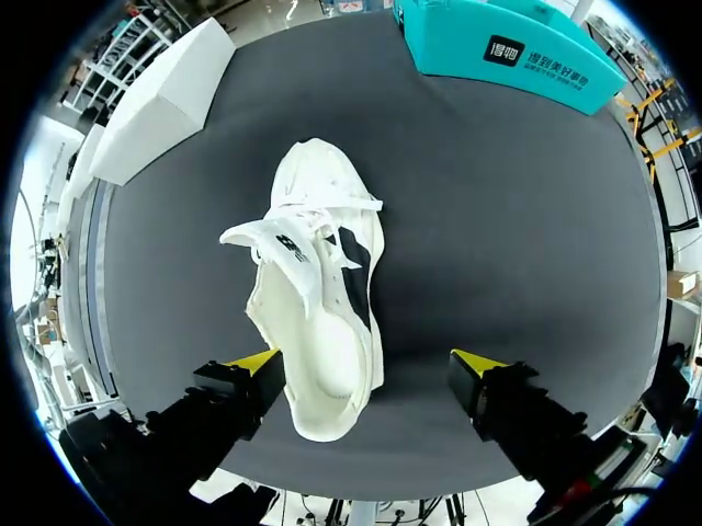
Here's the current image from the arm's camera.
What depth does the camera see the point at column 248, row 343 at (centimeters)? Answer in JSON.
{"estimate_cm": 26.3}
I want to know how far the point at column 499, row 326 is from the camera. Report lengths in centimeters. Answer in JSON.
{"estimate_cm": 23.3}
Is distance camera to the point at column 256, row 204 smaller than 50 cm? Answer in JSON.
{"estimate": true}
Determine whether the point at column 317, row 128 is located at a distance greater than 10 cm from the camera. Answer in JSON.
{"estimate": true}
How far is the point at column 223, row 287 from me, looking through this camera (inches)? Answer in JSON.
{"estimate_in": 10.6}
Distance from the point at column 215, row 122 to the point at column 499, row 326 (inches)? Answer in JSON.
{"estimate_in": 21.6}
